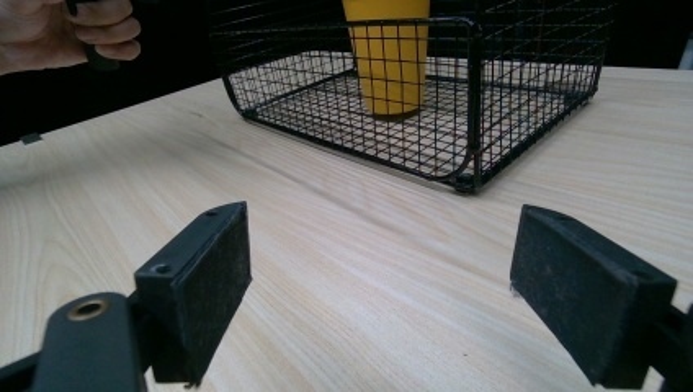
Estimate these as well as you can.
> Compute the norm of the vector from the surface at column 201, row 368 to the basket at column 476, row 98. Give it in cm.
Approximately 18 cm.
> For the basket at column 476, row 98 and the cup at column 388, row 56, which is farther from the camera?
The cup.
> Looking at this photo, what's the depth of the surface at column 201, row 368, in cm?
Approximately 7 cm.
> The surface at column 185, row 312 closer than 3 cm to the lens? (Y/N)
N.
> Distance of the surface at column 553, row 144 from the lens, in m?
Approximately 0.27 m.
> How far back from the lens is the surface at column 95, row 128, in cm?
Approximately 50 cm.
